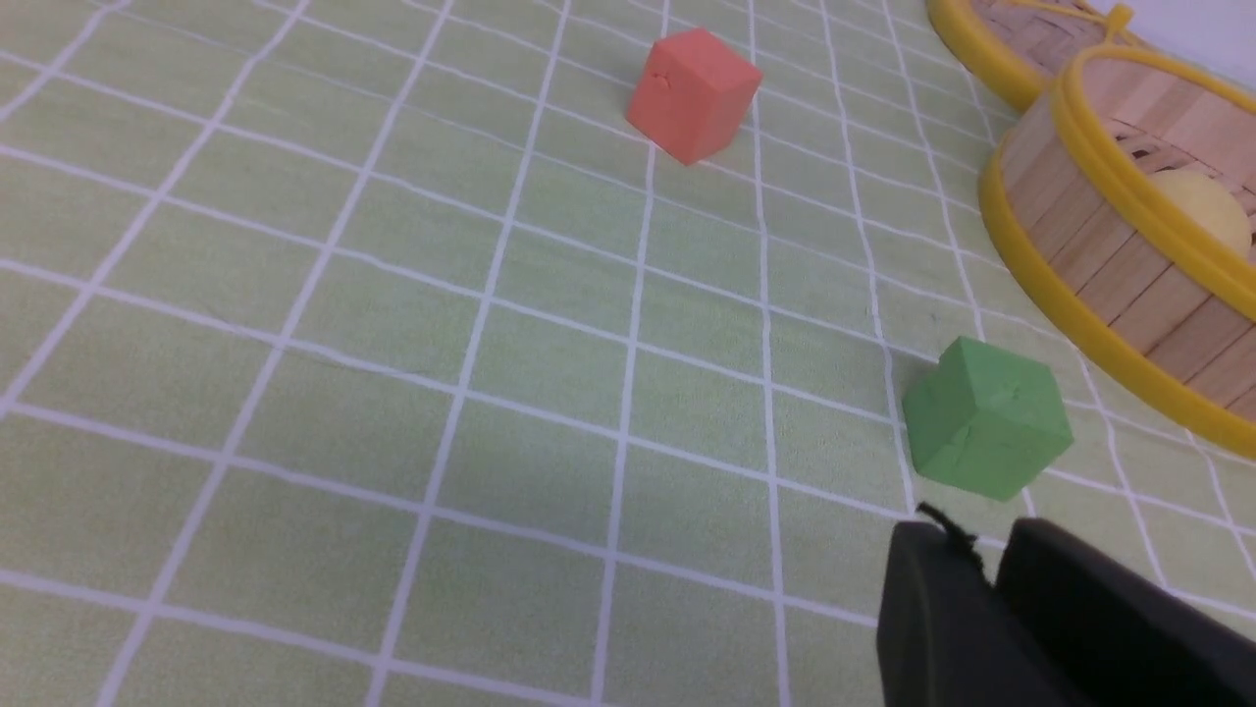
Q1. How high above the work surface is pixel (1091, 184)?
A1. It's 0.050 m up.

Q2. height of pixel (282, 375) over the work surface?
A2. Its height is 0.000 m.

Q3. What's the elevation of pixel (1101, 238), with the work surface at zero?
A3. It's 0.038 m up.

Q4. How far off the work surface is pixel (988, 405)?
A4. It's 0.034 m up.

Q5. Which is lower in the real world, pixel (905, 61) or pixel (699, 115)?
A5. It's pixel (905, 61).

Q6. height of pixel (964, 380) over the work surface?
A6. Its height is 0.031 m.

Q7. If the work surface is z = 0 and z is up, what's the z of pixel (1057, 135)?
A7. Its height is 0.050 m.

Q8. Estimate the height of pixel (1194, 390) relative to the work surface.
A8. Its height is 0.015 m.

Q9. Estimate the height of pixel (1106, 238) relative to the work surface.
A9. It's 0.040 m up.

